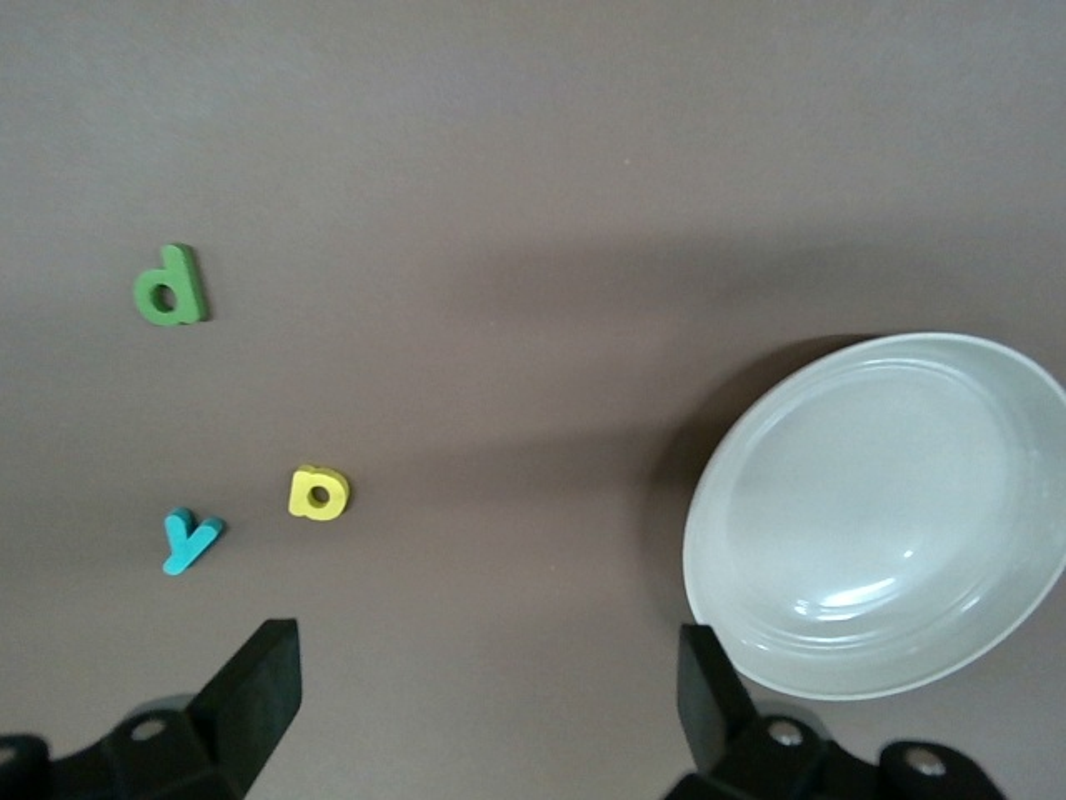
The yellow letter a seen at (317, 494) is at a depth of 30.7 centimetres.
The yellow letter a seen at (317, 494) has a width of 2.6 centimetres.
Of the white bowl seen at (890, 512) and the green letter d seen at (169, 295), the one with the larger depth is the white bowl.
